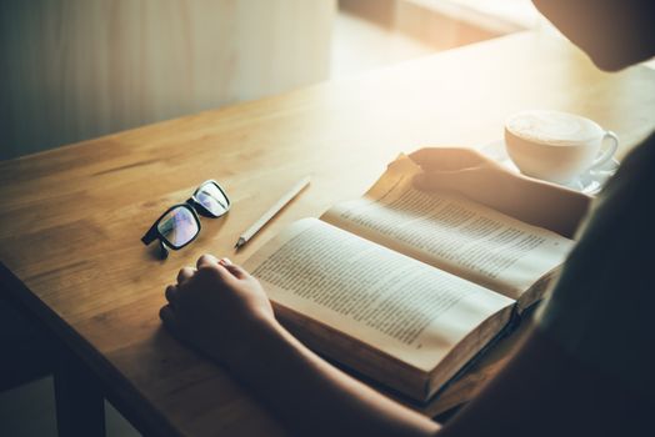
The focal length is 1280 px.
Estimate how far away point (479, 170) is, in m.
1.236
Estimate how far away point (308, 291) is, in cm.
106.4
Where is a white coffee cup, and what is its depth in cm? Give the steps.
Position in the image: (556, 144)
Endpoints: (505, 139), (615, 150)
Apparent span = √((615 − 505)² + (150 − 139)²) = 111 px
Actual span ≈ 11.0 cm
Distance from the camera = focal length × actual span ÷ apparent span = 1280 × 11.0 ÷ 111 = 126.8 cm
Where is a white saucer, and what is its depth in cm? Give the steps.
Position in the image: (576, 184)
Endpoints: (476, 147), (608, 180)
Apparent span = √((608 − 476)² + (180 − 147)²) = 136 px
Actual span ≈ 13.9 cm
Distance from the camera = focal length × actual span ÷ apparent span = 1280 × 13.9 ÷ 136 = 130.8 cm
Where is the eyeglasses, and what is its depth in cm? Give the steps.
Position in the image: (186, 217)
Endpoints: (146, 245), (223, 190)
Apparent span = √((223 − 146)² + (245 − 190)²) = 95 px
Actual span ≈ 8.8 cm
Distance from the camera = focal length × actual span ÷ apparent span = 1280 × 8.8 ÷ 95 = 118.6 cm
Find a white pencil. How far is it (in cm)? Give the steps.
Position in the image: (271, 212)
Endpoints: (235, 247), (309, 177)
Apparent span = √((309 − 235)² + (247 − 177)²) = 102 px
Actual span ≈ 9.6 cm
Distance from the camera = focal length × actual span ÷ apparent span = 1280 × 9.6 ÷ 102 = 120.5 cm
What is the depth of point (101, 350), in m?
1.036
